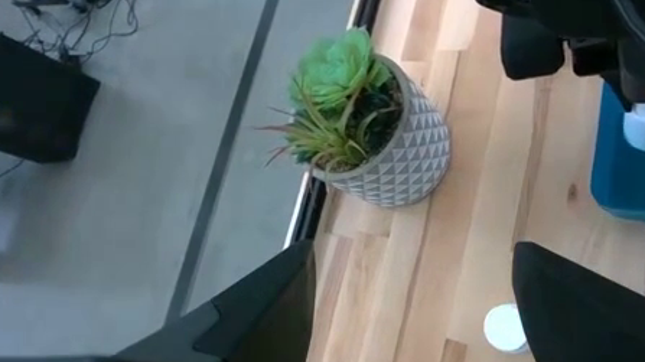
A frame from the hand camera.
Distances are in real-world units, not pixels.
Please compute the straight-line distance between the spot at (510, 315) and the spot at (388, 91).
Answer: About 21.5 cm.
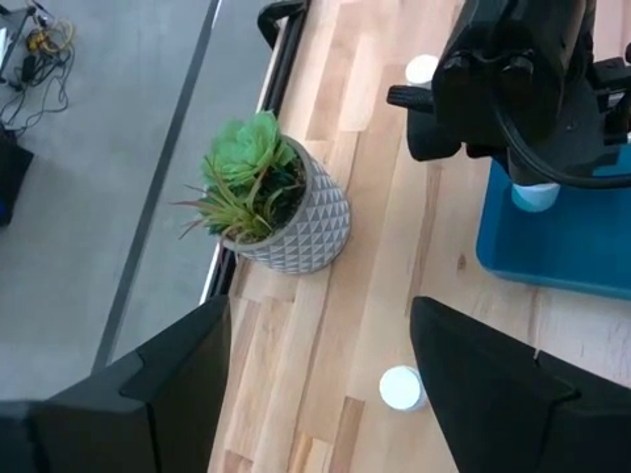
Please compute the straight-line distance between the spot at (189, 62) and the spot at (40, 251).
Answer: About 123.7 cm.
